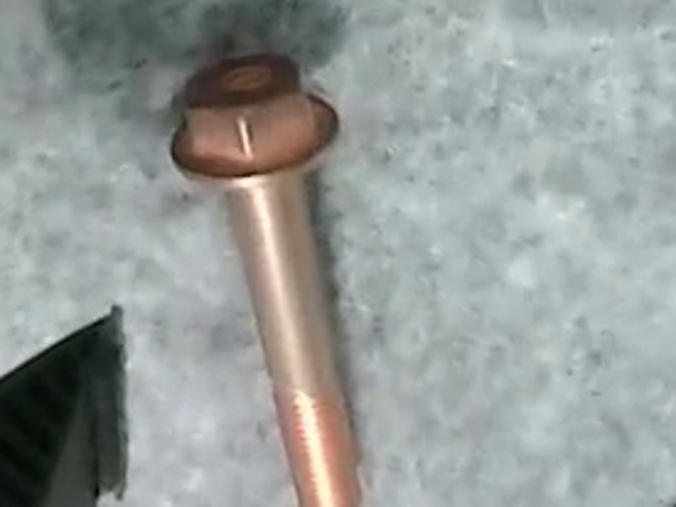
Query: Depth of pixel 84,92 from the viewer?
Result: Close to 0.130m.
Query: how about pixel 507,274, is it farther than 0.4m from the camera
Yes or no?
Result: no
Query: Tell me how far into the scene the bolt at 281,299 sits, measured from the camera.
Result: The bolt at 281,299 sits about 0.143m away.
Query: Does pixel 519,215 or pixel 23,328 sit farther from the camera?
Result: My answer is pixel 519,215.
Query: Tell me the distance from the viewpoint to pixel 338,380.
Result: Approximately 0.156m.
Query: Camera-to-pixel 566,67 range?
Result: It's 0.155m away.
